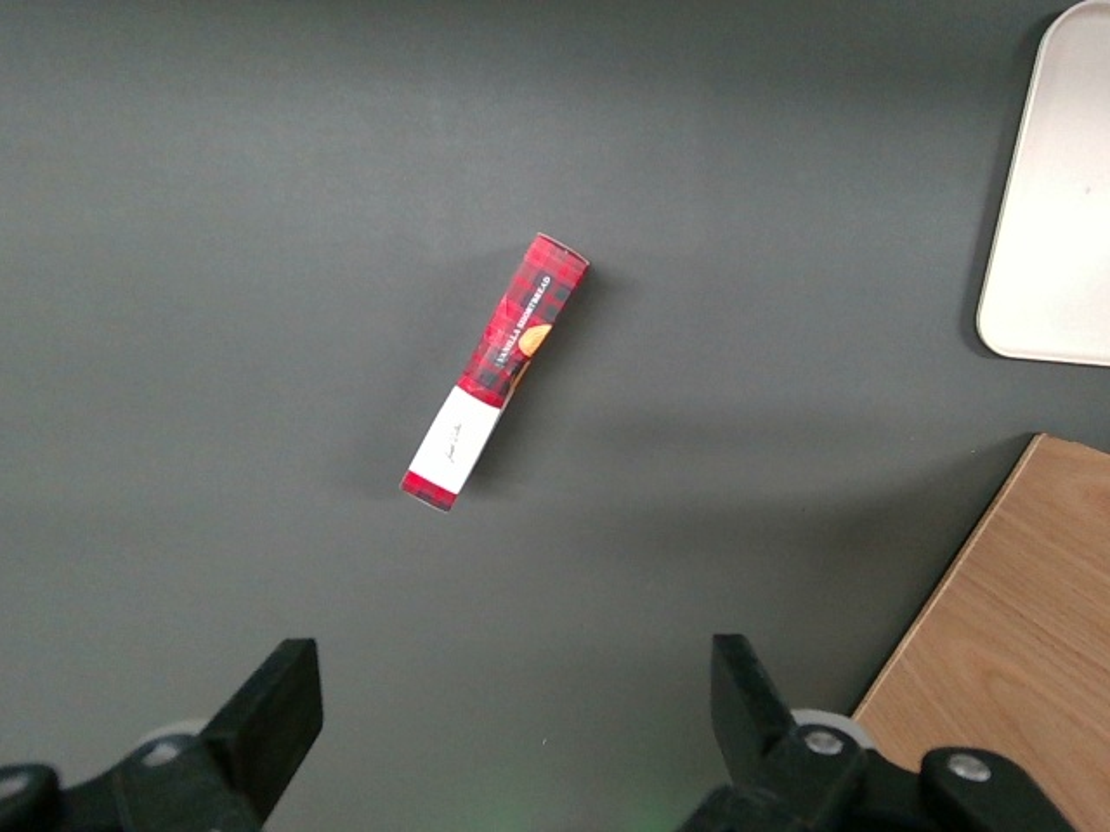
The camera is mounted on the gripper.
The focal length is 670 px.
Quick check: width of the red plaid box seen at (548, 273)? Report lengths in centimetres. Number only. 3.5
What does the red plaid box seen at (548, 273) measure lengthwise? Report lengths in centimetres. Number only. 20.8
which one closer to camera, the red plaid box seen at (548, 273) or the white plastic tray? red plaid box
